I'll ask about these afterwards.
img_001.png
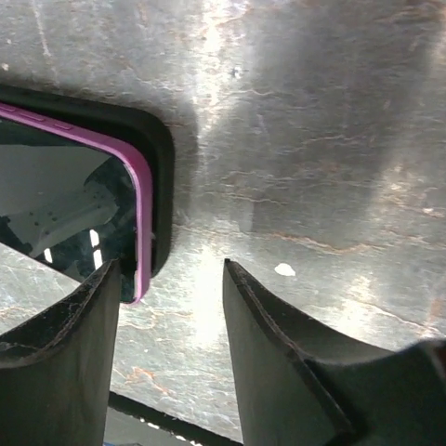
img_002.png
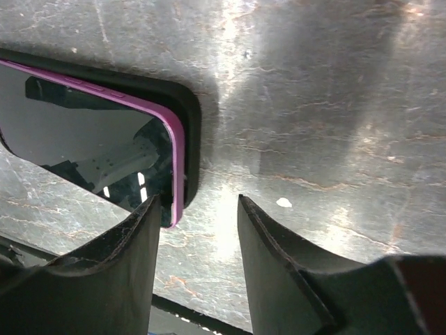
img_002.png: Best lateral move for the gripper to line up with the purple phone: left.
